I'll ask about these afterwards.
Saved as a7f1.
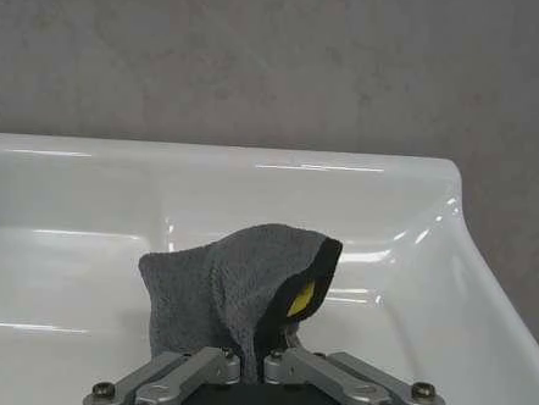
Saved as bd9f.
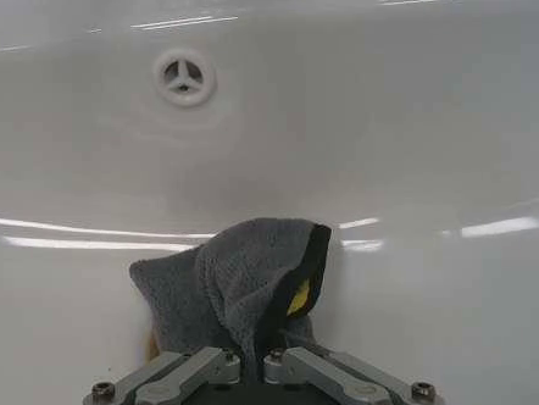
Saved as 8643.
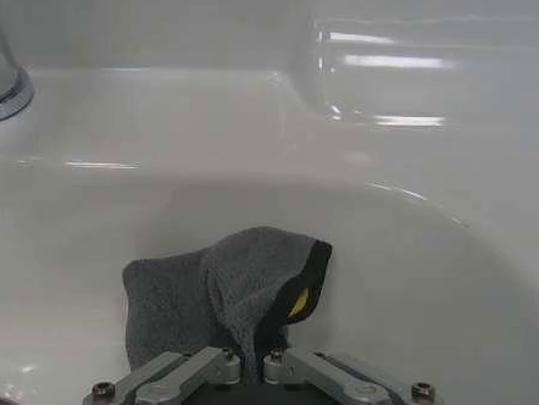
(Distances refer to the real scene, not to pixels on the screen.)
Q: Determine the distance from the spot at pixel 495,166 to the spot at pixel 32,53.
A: 26.9 centimeters
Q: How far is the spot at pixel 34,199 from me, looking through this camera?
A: 24.0 centimeters
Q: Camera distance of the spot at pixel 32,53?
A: 28.4 centimeters
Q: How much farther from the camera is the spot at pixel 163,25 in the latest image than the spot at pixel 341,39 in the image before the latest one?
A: 7.0 centimeters
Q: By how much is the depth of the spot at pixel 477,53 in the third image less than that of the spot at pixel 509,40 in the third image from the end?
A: 5.5 centimeters
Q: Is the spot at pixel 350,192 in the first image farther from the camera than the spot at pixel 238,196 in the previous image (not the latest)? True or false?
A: true
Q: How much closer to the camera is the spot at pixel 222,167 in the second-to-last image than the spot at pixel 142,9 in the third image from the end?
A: 4.7 centimeters
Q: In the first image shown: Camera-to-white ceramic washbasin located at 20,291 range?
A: 30.0 centimeters
